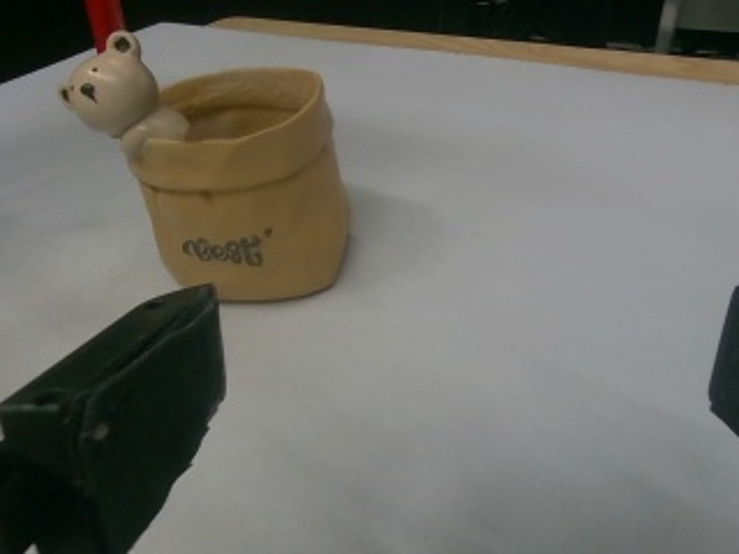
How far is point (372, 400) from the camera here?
176 millimetres

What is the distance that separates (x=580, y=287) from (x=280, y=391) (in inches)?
4.90

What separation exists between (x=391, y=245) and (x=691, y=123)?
0.20 m

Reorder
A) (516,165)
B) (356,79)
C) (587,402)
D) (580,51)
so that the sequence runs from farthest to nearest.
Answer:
(580,51), (356,79), (516,165), (587,402)

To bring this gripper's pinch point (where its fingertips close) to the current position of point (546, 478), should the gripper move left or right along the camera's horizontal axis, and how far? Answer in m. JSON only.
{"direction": "right", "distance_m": 0.033}

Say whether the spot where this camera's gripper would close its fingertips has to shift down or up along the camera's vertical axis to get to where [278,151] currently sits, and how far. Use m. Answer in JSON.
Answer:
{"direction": "up", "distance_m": 0.050}

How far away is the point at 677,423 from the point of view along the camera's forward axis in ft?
0.49

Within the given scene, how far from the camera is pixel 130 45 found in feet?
0.56

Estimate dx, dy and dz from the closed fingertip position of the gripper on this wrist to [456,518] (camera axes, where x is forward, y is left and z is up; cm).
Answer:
(3.1, -0.6, -6.3)

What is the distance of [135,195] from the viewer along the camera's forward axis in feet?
1.02

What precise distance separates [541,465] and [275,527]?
0.266 ft

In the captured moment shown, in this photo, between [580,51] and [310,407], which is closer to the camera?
[310,407]

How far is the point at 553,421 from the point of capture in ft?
0.52

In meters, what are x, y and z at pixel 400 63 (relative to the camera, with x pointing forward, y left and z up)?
(0.411, -0.026, 0.176)

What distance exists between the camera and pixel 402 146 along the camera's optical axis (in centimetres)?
30.6

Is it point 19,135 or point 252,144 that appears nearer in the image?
point 252,144

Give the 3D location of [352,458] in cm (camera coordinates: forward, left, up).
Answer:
(16.2, 0.5, -5.8)

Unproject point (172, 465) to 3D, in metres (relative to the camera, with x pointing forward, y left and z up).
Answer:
(0.073, 0.028, -0.027)

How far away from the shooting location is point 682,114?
0.28 meters

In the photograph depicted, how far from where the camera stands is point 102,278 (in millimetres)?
255

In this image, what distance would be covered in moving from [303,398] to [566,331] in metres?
0.10

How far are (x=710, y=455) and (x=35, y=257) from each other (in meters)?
0.31

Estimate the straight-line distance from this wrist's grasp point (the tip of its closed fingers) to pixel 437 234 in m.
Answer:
0.13

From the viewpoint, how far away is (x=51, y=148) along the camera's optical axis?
38.2 cm

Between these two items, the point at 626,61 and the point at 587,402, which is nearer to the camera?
the point at 587,402

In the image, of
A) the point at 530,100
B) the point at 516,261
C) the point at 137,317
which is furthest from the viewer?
the point at 530,100
